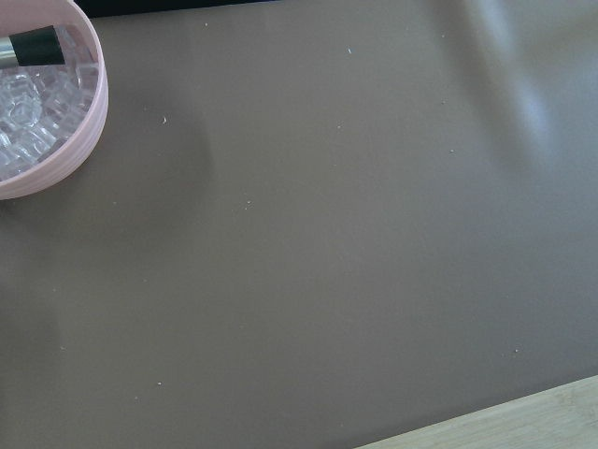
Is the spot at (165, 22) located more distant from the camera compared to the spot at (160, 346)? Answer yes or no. yes
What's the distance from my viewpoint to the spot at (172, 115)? 44.7 cm
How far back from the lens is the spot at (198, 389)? 38.2 cm
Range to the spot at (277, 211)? 43.1 cm
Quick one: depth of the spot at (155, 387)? 37.9 cm
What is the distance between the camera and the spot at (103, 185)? 42.1 cm
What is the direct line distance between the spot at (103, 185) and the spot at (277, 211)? 17.1 cm
